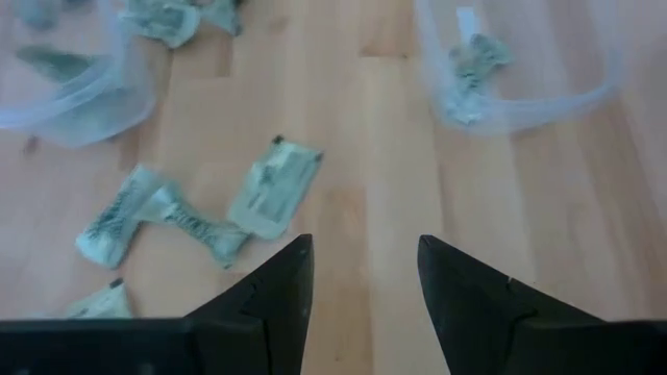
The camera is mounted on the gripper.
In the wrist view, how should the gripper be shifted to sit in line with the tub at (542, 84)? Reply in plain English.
Correction is 0.123 m right and 0.046 m up.

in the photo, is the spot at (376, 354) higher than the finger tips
No.

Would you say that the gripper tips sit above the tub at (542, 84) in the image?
No.

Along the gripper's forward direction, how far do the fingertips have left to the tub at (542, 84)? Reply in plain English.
0.132 m ahead.

